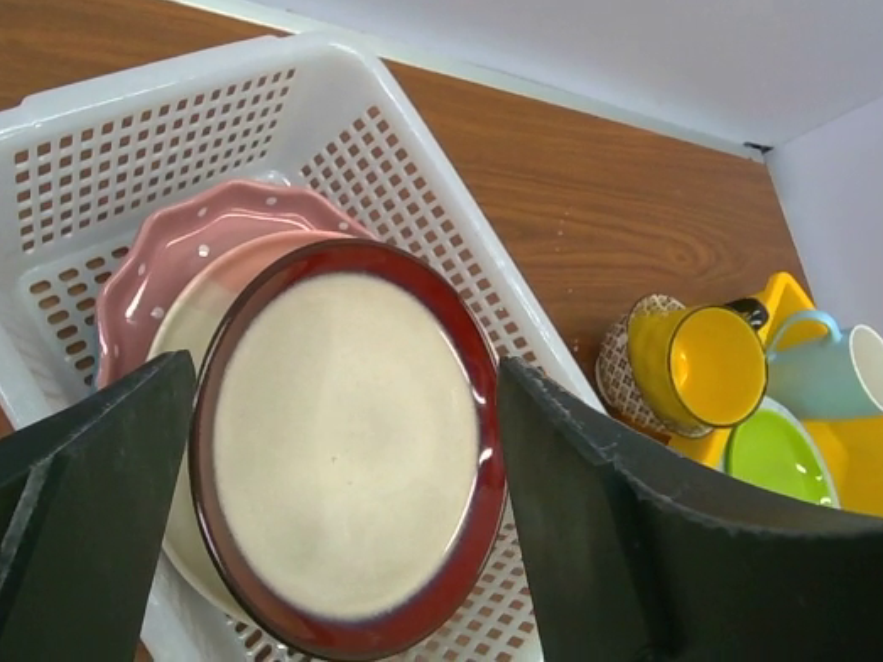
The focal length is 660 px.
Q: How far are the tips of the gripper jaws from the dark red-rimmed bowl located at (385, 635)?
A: About 22.3 cm from the dark red-rimmed bowl located at (385, 635).
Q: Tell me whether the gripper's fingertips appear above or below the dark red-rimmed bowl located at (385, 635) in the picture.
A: The gripper's fingertips appear above the dark red-rimmed bowl located at (385, 635) in the picture.
